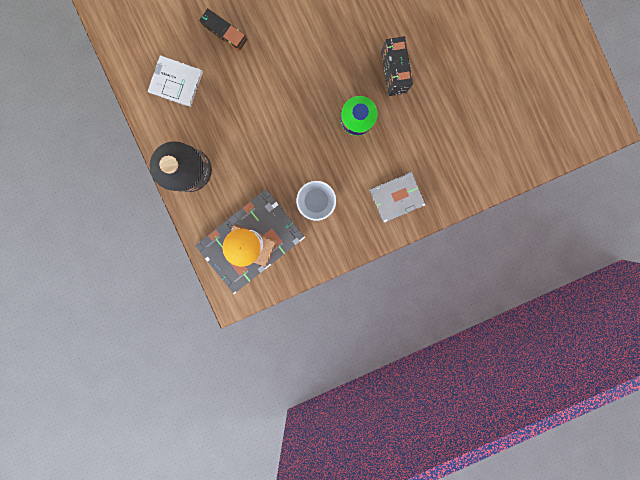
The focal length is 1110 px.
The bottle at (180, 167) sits 192 centimetres from the camera.
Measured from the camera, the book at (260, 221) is 218 centimetres away.
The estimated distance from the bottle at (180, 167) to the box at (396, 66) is 44 centimetres.
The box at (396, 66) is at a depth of 203 centimetres.
